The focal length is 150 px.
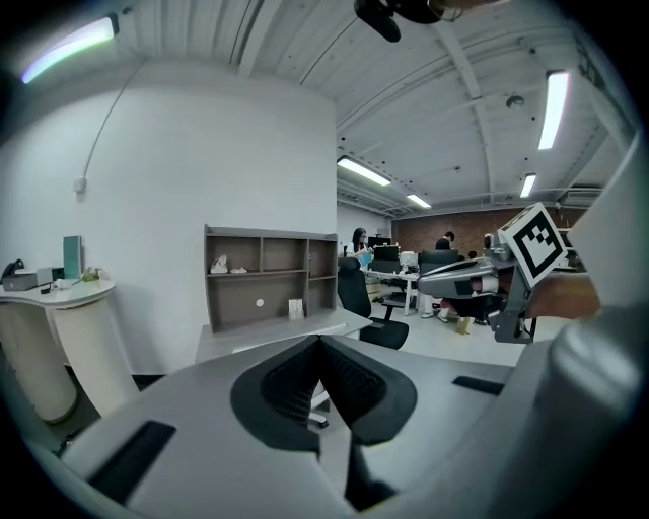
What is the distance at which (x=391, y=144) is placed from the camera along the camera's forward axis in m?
2.110

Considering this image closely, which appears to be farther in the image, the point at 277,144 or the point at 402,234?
the point at 402,234

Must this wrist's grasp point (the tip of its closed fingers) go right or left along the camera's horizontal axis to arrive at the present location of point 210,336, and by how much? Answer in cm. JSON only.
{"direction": "left", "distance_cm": 63.9}

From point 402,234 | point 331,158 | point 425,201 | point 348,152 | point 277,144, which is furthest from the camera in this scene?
point 402,234

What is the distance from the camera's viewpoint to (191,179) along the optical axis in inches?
27.63

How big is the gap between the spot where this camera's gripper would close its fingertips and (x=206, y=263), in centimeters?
86.1

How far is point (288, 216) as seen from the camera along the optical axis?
3.577 feet

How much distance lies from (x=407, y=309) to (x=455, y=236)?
386.6 cm

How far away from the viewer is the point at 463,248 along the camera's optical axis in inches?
165.08

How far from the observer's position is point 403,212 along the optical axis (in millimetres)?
5364

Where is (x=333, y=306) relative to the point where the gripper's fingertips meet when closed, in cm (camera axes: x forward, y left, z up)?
(113.3, -6.8, -35.1)

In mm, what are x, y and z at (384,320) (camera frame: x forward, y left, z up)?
(1539, -663, -683)

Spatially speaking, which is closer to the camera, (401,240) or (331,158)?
(331,158)

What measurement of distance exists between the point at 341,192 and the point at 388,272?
270.4cm

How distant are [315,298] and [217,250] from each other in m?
0.812

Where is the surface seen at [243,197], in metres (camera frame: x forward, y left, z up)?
(0.902, 0.526, 0.403)

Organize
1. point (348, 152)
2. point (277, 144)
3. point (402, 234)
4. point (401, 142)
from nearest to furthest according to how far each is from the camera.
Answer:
point (277, 144), point (401, 142), point (348, 152), point (402, 234)

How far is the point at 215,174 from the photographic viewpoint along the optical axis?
0.784 meters

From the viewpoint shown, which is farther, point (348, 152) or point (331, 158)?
point (348, 152)

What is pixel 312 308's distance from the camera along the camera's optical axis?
48.39 inches

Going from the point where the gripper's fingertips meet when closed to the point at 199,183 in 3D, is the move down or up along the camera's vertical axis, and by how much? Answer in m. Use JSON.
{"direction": "up", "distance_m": 0.513}

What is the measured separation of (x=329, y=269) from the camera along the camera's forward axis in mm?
1269

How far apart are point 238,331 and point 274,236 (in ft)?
2.019

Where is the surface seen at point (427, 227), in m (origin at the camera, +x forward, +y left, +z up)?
(5.172, -3.963, 1.184)

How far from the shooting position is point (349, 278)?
1.609 meters

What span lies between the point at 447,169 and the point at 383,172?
1.459m

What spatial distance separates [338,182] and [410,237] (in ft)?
12.875
